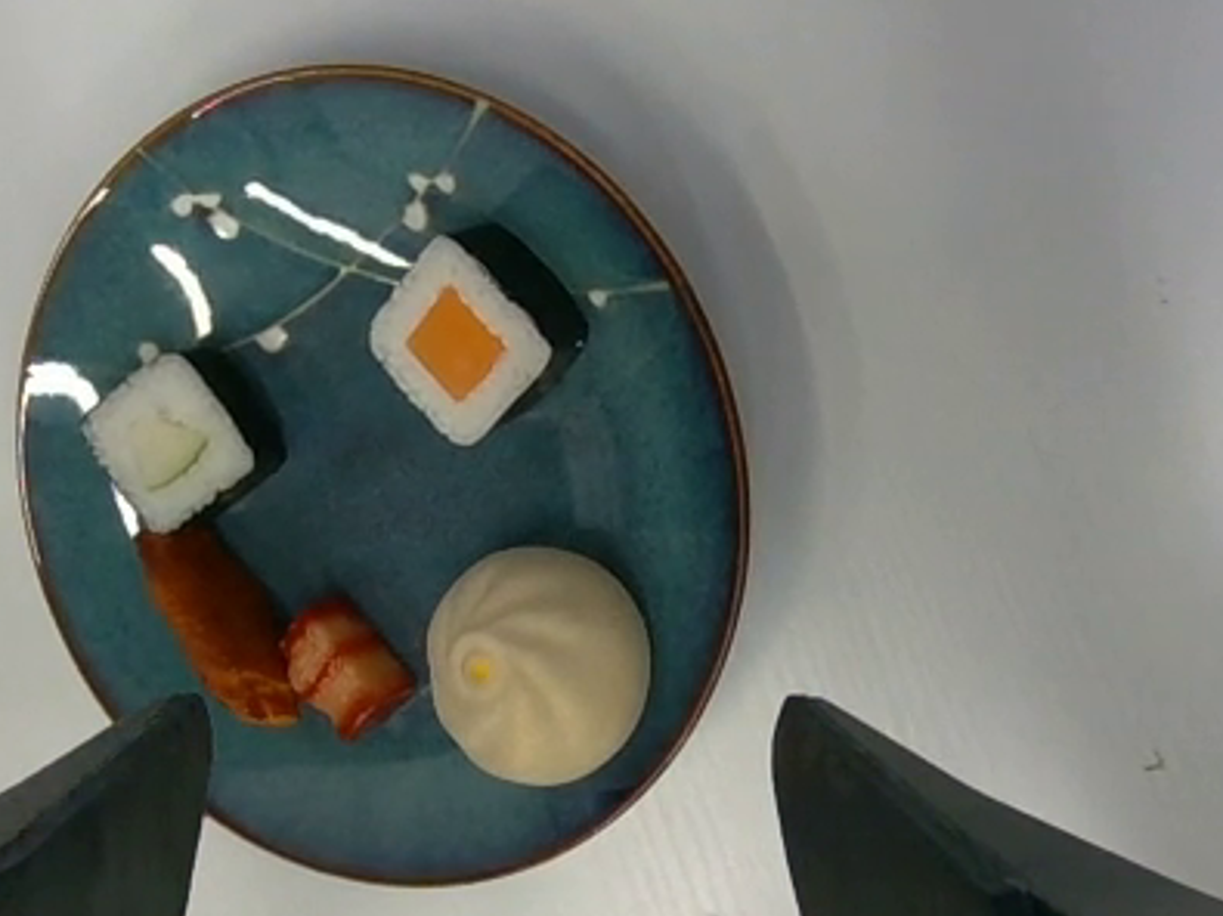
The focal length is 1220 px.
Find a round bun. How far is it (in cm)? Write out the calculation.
Pixel: (540, 663)
Edges: (538, 549), (538, 784)
Size in pixels = 784 - 549 = 235 px
True size ~ 5.7 cm
Depth = focal length * true size / size in pixels = 1220 * 5.7 / 235 = 29.6 cm
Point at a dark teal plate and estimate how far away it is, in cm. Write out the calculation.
Pixel: (258, 227)
Edges: (382, 72), (382, 880)
Size in pixels = 880 - 72 = 808 px
True size ~ 21.0 cm
Depth = focal length * true size / size in pixels = 1220 * 21.0 / 808 = 31.7 cm
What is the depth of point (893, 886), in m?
0.11
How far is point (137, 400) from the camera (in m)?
0.33
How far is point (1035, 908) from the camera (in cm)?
8.3
